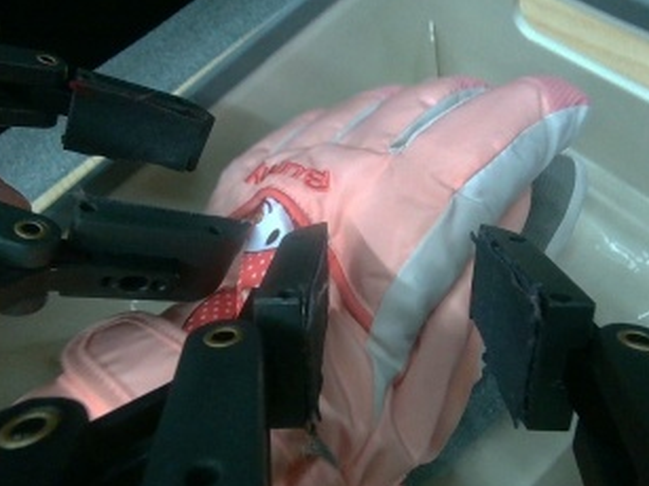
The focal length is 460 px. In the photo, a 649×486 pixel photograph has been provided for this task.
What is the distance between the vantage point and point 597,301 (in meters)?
0.19

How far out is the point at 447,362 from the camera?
0.343 ft

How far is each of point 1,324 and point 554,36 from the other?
24.8cm

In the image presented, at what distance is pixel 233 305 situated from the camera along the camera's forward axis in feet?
0.34

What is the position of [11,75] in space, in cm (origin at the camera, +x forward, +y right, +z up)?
(12.4, -8.1, 4.4)

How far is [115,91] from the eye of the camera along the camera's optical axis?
0.14m

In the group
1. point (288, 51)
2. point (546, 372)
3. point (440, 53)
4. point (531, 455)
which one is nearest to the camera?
point (546, 372)

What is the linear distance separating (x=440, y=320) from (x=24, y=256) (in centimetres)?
8.5

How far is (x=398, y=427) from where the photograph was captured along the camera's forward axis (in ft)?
0.34

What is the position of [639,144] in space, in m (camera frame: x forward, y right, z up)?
(0.183, 0.132, 0.041)

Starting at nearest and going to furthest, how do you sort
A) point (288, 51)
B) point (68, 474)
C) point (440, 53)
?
point (68, 474)
point (288, 51)
point (440, 53)

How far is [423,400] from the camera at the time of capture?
104mm

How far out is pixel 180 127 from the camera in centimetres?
15.2

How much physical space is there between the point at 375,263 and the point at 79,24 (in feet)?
4.65

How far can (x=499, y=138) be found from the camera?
0.11 m

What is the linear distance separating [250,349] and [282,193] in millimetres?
57

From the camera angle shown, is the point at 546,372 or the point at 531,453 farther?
the point at 531,453

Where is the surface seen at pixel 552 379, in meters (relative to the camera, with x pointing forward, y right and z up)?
(0.072, 0.037, -0.022)

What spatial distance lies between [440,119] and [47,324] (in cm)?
17.9

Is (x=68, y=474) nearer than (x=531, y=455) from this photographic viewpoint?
Yes

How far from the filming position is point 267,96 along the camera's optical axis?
20.2 cm

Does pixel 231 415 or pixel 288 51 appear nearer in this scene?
pixel 231 415

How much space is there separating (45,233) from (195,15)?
4.809 feet
